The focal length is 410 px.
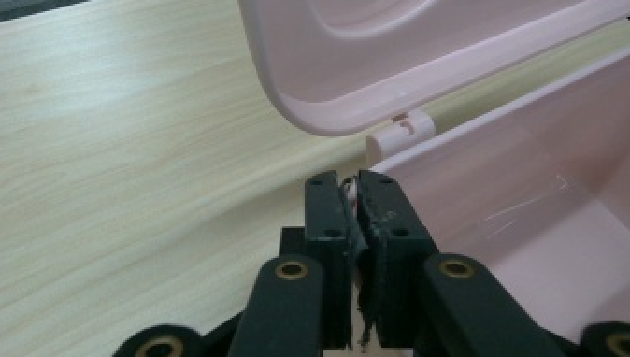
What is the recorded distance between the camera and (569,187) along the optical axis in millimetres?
259

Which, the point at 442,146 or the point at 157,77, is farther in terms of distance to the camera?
the point at 157,77

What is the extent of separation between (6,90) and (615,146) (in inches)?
15.54

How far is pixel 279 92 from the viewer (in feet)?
0.311

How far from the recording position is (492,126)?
5.09 inches

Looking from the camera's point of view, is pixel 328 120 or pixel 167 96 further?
pixel 167 96

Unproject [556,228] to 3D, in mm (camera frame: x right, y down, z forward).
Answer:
(148, 31, 247)

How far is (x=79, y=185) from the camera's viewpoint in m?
0.245

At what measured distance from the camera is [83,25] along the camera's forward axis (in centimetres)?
32.0

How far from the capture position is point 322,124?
0.100 meters

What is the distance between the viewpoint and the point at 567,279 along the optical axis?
0.233 metres

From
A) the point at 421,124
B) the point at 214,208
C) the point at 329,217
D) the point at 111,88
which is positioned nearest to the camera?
the point at 329,217

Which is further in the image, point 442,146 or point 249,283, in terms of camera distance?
point 249,283

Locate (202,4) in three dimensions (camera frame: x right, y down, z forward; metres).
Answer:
(-0.097, -0.150, 0.347)

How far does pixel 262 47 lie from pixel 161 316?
0.563 feet

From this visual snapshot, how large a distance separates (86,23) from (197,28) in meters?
0.087

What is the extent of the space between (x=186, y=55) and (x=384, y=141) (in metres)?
0.249

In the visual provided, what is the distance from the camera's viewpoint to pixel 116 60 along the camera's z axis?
303 millimetres

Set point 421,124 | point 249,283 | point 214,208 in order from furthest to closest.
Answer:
point 214,208 → point 249,283 → point 421,124

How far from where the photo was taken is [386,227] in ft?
0.257

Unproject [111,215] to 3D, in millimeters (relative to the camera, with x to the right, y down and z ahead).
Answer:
(-119, 22, 236)

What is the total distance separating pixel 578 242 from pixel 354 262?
0.223 meters

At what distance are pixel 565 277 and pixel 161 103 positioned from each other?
0.921 ft
